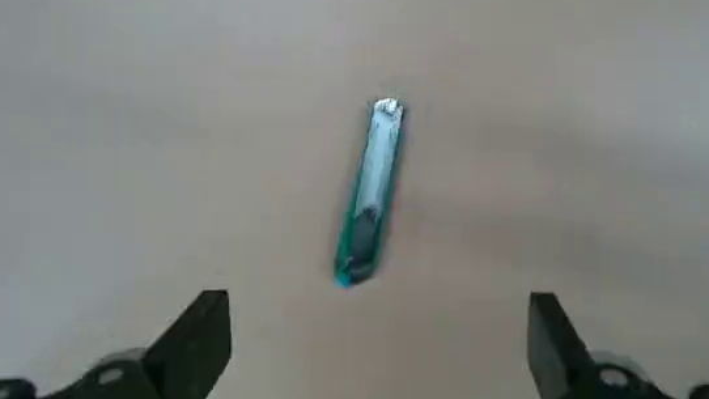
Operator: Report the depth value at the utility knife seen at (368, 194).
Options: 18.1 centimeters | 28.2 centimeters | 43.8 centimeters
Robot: 43.8 centimeters
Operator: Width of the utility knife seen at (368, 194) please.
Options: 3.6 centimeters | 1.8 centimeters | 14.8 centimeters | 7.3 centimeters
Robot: 3.6 centimeters
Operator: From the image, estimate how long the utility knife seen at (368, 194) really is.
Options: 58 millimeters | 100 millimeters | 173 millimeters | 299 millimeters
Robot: 173 millimeters
